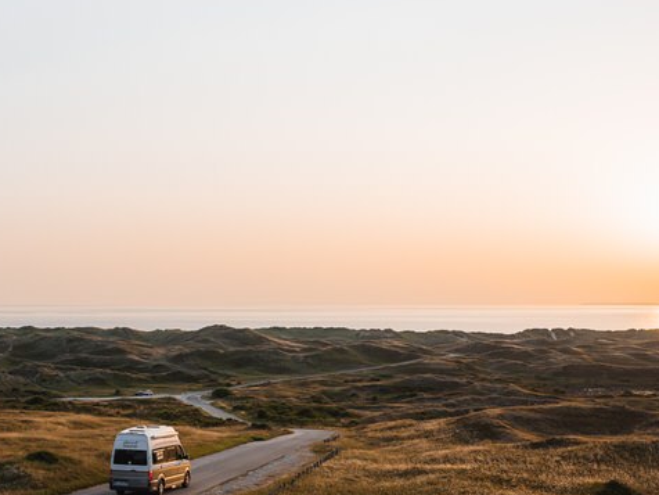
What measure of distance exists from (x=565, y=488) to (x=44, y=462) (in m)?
28.9

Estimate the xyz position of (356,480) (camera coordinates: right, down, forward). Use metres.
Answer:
(1.39, 12.97, 42.75)

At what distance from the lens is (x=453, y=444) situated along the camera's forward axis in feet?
198

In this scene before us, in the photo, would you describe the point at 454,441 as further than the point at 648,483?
Yes

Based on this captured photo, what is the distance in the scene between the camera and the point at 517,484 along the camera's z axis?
42.8 m

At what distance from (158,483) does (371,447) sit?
26.8m

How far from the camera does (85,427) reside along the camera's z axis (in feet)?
205

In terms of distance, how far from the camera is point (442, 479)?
43307mm

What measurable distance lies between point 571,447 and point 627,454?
406 cm

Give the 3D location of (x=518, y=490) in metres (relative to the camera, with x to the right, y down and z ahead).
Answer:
(9.52, 12.56, 40.92)

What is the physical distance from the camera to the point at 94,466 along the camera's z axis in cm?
4460

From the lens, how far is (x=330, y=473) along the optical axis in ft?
147

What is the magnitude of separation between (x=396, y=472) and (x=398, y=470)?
0.35 m

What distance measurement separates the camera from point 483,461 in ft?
166

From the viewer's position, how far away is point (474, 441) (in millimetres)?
62187

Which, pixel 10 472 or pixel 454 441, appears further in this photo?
pixel 454 441

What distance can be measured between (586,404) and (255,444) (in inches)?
1325

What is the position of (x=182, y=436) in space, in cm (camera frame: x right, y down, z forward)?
(-1263, 1620, 6394)

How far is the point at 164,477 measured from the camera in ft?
124

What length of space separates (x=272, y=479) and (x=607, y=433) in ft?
123
